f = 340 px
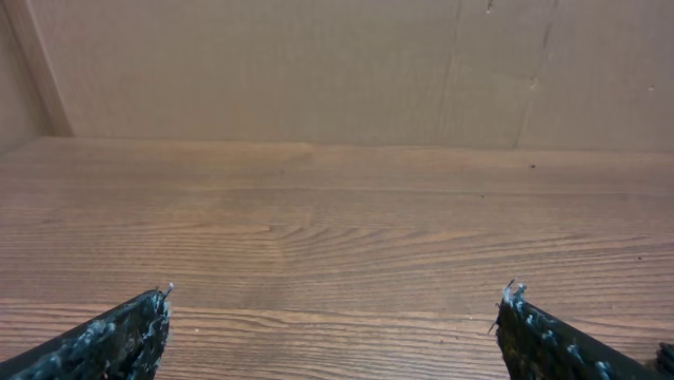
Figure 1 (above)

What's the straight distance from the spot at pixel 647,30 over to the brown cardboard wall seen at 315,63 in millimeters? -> ~516 millimeters
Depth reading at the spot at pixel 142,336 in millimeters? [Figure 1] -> ~82 millimeters
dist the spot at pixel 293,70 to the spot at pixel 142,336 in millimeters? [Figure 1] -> ~538 millimeters
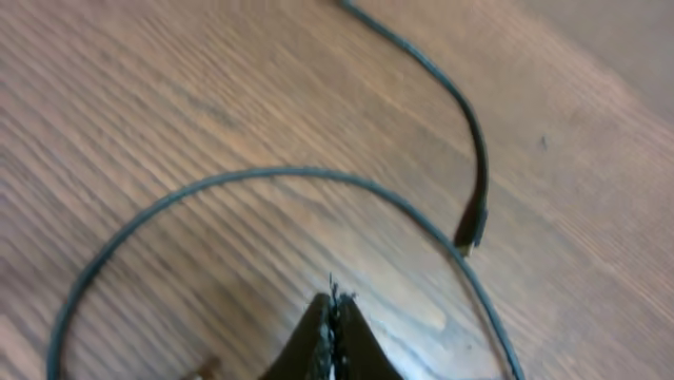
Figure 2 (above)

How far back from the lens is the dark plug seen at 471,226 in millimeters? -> ~195 millimeters
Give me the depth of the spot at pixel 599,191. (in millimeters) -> ~228 millimeters
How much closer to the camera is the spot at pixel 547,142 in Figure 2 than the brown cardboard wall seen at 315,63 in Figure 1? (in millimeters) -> 325 millimeters
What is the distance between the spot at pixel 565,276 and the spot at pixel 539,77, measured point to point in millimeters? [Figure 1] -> ~366 millimeters
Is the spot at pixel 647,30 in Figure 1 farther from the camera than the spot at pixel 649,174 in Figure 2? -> Yep
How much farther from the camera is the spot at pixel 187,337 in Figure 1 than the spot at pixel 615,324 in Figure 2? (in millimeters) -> 84 millimeters
